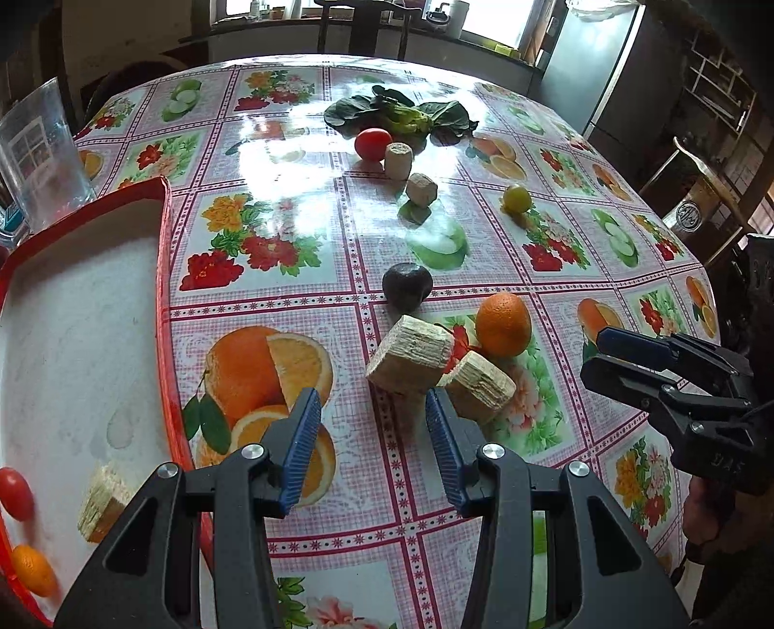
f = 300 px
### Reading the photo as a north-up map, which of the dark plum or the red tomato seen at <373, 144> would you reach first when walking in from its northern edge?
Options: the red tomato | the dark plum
the red tomato

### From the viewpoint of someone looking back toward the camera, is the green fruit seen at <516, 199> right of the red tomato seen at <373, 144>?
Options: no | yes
no

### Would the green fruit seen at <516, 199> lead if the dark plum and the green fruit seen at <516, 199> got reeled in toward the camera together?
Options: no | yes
no

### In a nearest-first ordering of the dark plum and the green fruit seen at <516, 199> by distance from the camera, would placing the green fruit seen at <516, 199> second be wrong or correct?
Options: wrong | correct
correct

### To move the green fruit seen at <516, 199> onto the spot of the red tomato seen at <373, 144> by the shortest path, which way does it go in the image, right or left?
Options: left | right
left

